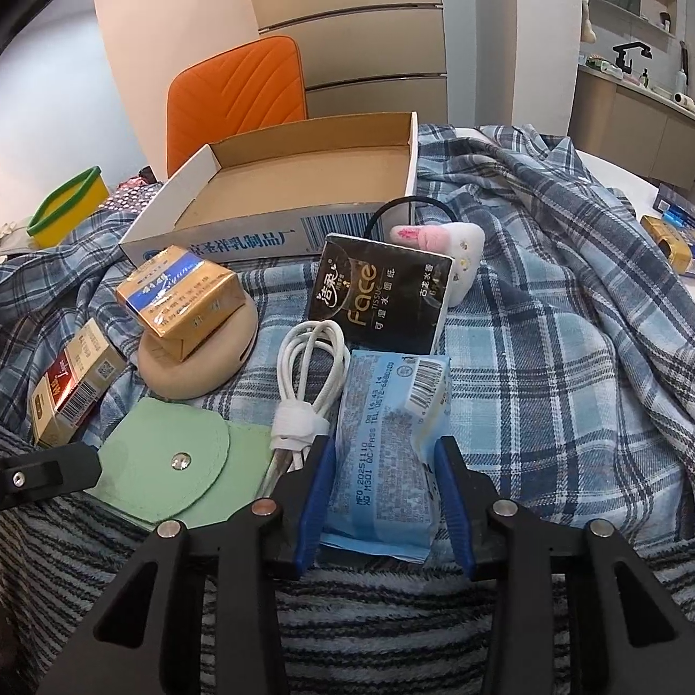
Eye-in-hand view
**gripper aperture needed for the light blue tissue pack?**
3.4 centimeters.

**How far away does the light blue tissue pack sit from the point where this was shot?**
11.5 centimeters.

